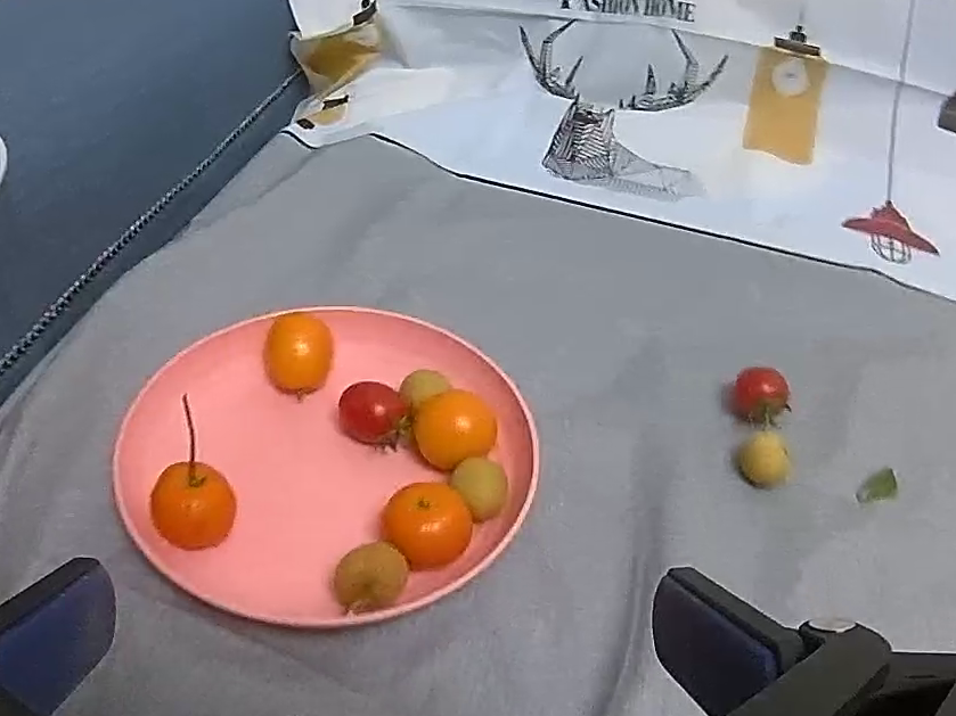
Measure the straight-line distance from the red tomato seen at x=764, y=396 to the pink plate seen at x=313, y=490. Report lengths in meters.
0.239
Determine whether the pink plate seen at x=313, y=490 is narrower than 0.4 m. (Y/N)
Y
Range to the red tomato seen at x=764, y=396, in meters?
0.422
